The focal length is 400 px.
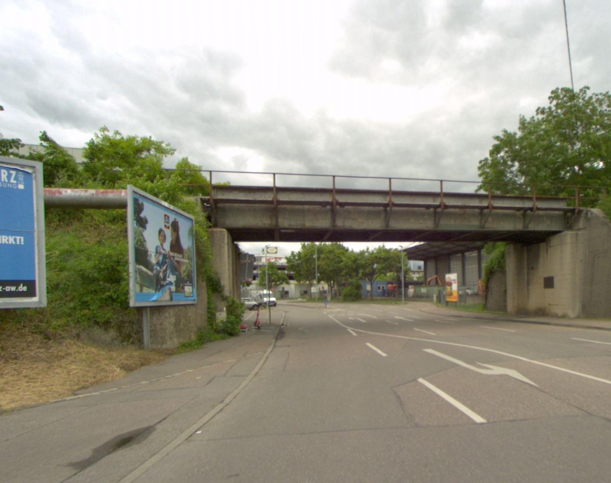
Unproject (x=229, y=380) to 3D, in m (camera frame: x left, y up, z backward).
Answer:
(1.56, -2.99, -8.73)

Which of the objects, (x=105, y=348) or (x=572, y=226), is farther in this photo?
(x=572, y=226)

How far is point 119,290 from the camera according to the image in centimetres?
1063

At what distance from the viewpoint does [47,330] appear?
9.57m

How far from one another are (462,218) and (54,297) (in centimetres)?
1576

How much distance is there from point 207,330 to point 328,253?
5968cm

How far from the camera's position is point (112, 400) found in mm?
7495

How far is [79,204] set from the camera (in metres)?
13.3

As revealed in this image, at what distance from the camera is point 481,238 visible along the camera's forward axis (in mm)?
22549

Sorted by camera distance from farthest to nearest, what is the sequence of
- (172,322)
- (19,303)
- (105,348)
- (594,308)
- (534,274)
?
1. (534,274)
2. (594,308)
3. (172,322)
4. (105,348)
5. (19,303)

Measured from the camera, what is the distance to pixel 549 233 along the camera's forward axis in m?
18.7

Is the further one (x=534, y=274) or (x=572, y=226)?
(x=534, y=274)

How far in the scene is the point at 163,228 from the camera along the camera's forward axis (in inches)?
473

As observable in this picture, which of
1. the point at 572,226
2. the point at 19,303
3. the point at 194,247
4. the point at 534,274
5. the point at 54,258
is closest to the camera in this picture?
the point at 19,303

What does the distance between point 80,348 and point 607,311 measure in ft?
64.0

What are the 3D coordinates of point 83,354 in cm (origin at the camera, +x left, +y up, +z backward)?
(460, -248, -947)

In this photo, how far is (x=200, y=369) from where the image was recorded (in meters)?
9.93

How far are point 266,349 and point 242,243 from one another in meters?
9.02

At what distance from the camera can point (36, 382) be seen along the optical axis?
26.5 ft

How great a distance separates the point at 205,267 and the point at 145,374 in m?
5.18

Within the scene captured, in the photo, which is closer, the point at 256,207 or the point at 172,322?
the point at 172,322

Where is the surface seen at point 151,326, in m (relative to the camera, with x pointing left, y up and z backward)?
(3.91, -2.30, -11.36)

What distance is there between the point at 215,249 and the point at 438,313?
2304 cm
